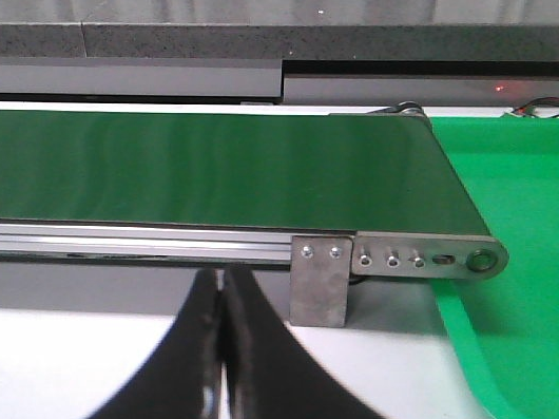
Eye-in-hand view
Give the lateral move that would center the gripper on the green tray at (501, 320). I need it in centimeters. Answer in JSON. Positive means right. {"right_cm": 16.9}
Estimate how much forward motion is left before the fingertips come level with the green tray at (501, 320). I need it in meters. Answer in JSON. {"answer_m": 0.170}
